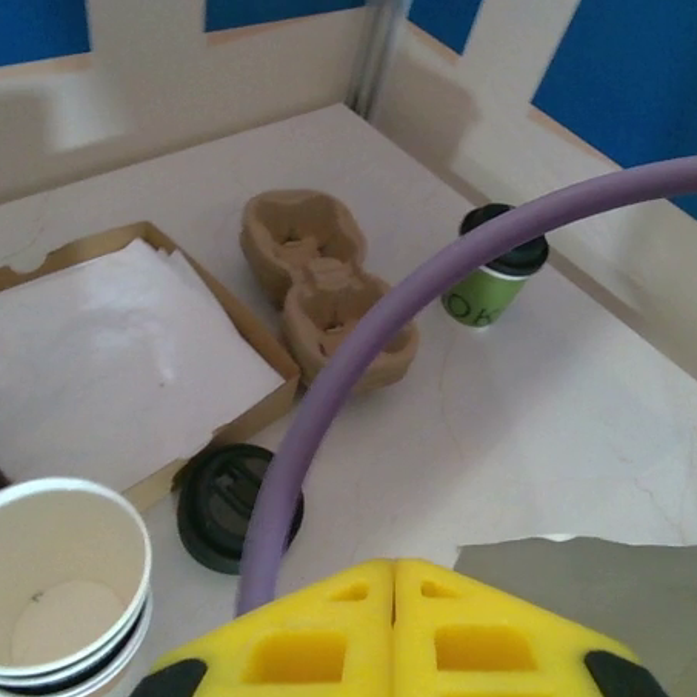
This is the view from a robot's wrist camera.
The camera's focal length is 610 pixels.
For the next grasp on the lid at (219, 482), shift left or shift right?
Should be left.

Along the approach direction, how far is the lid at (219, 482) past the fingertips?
Around 28.0 cm to go.

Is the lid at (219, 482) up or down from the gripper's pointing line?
Shift down.

